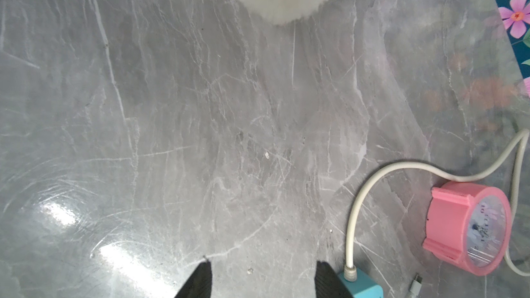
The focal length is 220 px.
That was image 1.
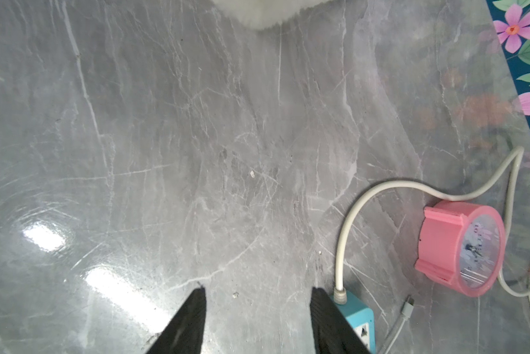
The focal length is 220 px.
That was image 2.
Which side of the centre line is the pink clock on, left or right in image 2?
Right.

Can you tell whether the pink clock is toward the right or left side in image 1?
Right.

